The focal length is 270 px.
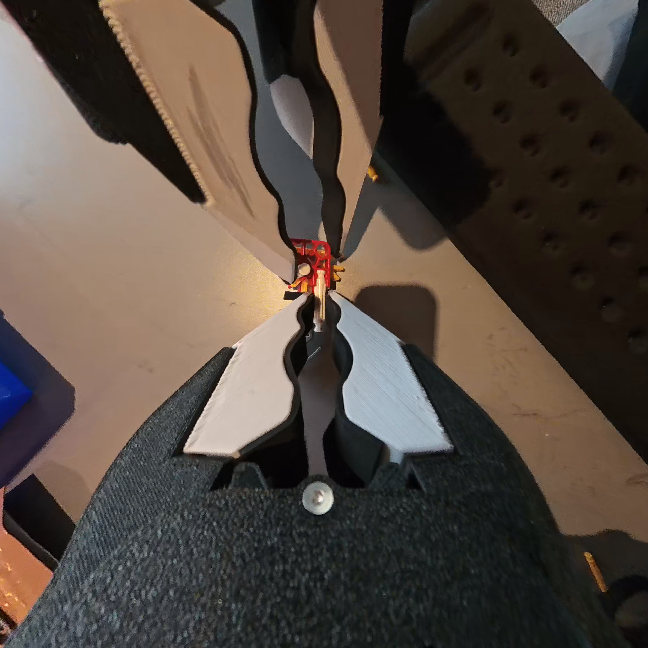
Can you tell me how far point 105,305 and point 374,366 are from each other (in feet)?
0.580

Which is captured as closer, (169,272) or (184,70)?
(184,70)

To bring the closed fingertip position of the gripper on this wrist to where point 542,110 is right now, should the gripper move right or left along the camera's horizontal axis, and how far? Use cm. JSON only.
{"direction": "right", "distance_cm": 10.8}

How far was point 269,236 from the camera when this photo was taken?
0.341 ft

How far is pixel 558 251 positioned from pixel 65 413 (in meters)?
0.305

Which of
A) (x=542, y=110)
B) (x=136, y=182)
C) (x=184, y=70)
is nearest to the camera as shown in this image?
(x=184, y=70)

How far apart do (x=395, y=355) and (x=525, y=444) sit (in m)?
0.139

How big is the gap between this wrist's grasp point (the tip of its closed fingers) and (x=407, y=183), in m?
0.079

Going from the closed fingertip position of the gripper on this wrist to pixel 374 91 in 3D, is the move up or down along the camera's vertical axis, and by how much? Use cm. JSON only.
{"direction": "up", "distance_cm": 6.1}

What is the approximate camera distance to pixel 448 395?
77 millimetres

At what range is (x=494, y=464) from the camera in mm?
60

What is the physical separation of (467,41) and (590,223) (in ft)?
0.358

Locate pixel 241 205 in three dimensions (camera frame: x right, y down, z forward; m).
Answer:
(-0.027, -0.039, 0.090)

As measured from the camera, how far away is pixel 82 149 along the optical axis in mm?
164

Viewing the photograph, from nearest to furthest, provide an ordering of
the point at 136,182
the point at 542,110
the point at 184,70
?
the point at 184,70 → the point at 542,110 → the point at 136,182

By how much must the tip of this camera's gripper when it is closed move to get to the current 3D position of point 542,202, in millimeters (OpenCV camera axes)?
(110, -46, -15)

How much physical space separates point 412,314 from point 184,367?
0.146m

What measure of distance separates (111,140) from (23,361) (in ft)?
0.602

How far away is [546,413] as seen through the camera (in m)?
0.164

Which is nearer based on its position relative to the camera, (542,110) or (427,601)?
(427,601)

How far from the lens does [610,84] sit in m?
0.253

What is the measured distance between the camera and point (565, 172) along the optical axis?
0.135m

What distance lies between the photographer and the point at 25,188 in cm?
16.8

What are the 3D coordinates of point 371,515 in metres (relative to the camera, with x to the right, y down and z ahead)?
(0.008, 0.034, 0.049)

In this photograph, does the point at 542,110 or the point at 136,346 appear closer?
the point at 542,110

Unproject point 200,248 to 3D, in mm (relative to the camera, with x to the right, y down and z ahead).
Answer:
(-75, -46, 166)

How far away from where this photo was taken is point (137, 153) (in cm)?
16.3
